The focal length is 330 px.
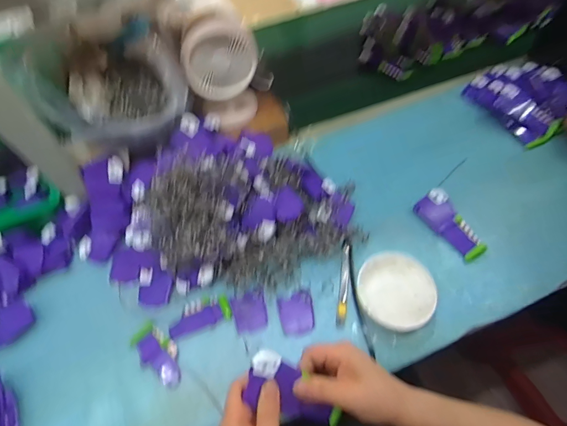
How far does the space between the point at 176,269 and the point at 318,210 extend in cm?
23.7

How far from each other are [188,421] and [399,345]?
0.962 ft

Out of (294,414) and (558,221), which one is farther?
(558,221)

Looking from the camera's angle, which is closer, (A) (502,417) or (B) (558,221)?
(A) (502,417)

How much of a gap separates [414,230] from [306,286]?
20.3 cm

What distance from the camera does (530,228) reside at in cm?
56.6

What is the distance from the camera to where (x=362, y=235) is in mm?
523

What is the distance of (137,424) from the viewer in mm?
413

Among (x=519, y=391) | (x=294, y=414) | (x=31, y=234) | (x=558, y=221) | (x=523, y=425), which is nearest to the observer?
(x=294, y=414)

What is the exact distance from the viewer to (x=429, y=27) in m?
0.809

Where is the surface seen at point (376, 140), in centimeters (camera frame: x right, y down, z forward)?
(17.6, -13.9, 63.1)

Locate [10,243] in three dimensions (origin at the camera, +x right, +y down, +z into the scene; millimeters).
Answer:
(-427, 47, 498)

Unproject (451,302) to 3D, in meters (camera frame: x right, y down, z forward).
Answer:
(0.240, 0.129, 0.483)

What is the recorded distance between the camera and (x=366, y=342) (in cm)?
45.3

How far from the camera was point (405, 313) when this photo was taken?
44.7 centimetres

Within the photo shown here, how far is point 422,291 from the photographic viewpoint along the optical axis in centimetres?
46.1

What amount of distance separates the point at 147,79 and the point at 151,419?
462mm

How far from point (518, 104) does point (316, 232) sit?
475mm

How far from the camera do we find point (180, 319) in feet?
1.554

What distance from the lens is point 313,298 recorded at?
1.613 feet

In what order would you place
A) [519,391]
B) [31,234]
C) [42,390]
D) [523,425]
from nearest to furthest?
[523,425], [42,390], [31,234], [519,391]

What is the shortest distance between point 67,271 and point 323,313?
0.410m

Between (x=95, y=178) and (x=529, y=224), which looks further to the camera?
(x=529, y=224)
